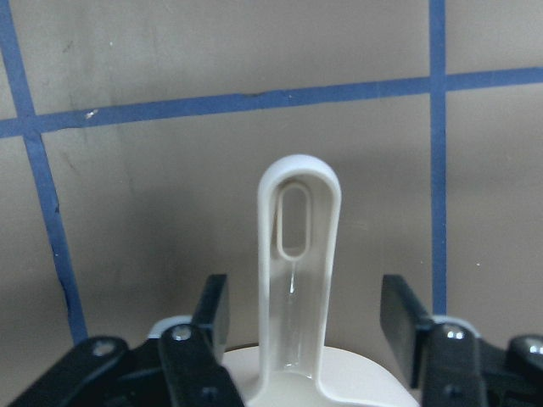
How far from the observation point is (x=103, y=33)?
0.692 feet

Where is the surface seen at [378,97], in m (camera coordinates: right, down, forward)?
(0.060, -0.061, 0.227)

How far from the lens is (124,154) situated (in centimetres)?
22.3

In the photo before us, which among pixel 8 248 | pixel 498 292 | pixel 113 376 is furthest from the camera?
pixel 498 292

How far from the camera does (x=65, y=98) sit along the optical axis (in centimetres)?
21.5

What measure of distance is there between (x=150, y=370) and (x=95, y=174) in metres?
0.155

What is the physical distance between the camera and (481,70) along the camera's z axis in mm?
228

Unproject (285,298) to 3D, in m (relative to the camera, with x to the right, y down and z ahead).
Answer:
(0.006, 0.053, 0.219)

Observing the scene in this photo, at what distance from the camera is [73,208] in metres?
0.227

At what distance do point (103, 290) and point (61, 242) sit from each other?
3.7 centimetres

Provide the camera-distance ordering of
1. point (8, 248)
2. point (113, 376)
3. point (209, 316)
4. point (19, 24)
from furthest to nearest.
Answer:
1. point (8, 248)
2. point (19, 24)
3. point (209, 316)
4. point (113, 376)

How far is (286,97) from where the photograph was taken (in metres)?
0.223

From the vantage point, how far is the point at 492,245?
24.9 centimetres

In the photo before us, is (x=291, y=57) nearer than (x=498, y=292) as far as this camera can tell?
Yes

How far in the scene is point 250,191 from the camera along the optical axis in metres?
0.232

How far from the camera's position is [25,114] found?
0.215m

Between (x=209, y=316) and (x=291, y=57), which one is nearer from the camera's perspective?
(x=209, y=316)

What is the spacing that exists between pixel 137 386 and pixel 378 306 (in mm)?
184

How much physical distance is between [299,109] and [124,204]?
11.6cm

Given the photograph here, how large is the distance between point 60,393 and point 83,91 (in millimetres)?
175

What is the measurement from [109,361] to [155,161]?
0.481ft

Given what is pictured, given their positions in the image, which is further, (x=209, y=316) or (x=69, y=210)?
(x=69, y=210)

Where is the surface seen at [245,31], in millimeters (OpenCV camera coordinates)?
(-16, -94, 216)
